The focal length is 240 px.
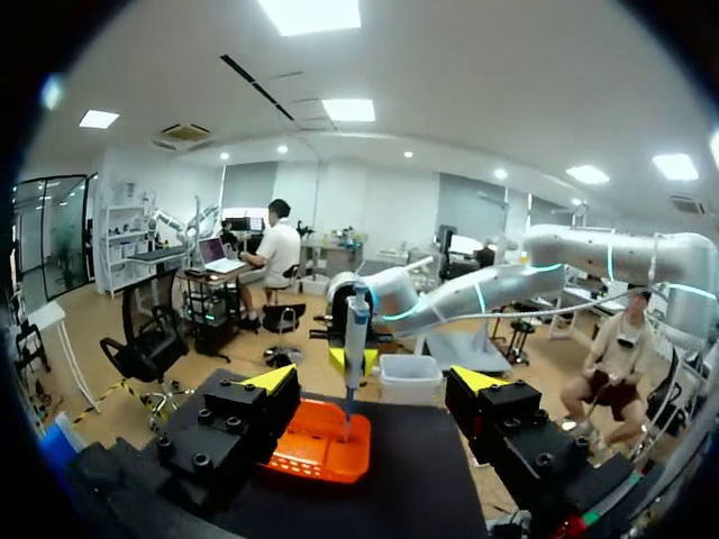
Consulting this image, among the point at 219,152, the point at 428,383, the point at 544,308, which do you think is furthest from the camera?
the point at 219,152

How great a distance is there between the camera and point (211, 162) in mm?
4208

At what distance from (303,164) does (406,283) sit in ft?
17.309

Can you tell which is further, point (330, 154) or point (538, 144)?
point (330, 154)

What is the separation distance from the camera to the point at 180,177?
351.9 centimetres

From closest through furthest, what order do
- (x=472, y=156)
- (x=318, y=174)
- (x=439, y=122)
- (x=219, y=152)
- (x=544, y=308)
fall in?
(x=544, y=308) < (x=439, y=122) < (x=472, y=156) < (x=219, y=152) < (x=318, y=174)

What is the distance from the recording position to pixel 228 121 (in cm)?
241.9

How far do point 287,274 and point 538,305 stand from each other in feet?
8.394

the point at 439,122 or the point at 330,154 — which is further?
the point at 330,154

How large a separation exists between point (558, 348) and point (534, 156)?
282.1 cm

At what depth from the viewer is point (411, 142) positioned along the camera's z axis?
3139 mm

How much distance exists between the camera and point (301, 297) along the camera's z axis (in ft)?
11.445

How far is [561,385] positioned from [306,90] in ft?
13.378

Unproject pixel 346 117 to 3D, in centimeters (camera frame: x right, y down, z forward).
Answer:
(-31.6, -211.9, 255.0)

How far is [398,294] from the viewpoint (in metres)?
0.538

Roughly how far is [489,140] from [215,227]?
12.871 feet

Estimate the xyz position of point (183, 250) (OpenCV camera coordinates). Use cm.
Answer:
(-248.8, -40.0, 243.5)

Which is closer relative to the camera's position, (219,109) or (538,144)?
(219,109)

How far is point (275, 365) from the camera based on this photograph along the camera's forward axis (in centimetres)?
184.0

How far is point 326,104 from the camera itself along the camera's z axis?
2.192 m

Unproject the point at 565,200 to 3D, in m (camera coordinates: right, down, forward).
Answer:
(4.601, -1.908, 4.002)

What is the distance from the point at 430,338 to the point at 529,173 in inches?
133.60

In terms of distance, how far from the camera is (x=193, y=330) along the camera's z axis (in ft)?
5.620
